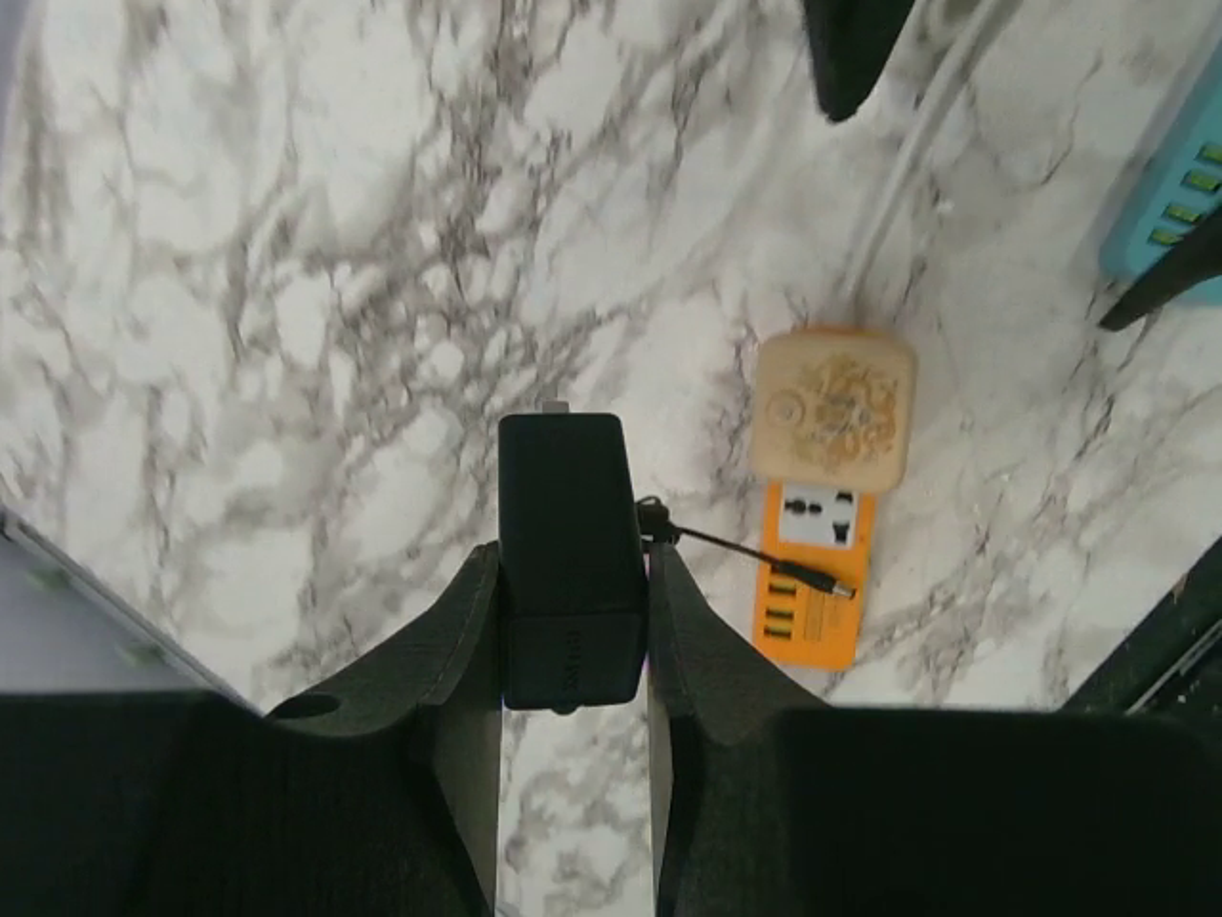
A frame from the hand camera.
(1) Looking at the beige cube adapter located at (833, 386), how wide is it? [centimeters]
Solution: 5.5 cm
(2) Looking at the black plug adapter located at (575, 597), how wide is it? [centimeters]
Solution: 2.5 cm
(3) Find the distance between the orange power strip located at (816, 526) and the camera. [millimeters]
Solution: 343 mm
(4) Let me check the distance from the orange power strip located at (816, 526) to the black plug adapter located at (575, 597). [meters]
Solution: 0.237 m
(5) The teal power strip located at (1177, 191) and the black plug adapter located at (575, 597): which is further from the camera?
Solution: the teal power strip
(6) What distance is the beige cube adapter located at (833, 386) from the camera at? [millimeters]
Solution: 271 mm
